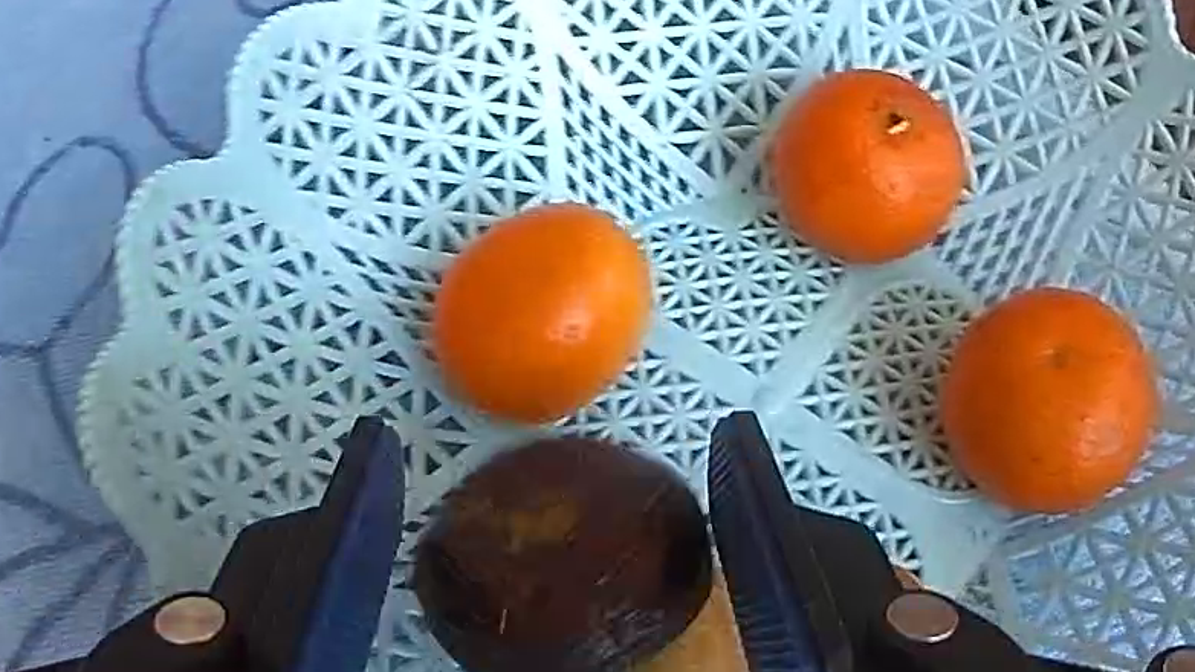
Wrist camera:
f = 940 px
1. Judging by the image, how wide do you think the orange at column 543, row 312 is? Tell me briefly.
Best guess: 1.6 inches.
2. Identify whichever of the pale blue lattice basket and the orange at column 543, row 312 lies farther from the camera. Tell me briefly.
Looks like the pale blue lattice basket.
3. Please give distance of the dark brown fruit at column 560, row 567 from the pale blue lattice basket at column 610, row 49. Tell me briefly.
Estimated: 4.8 inches.
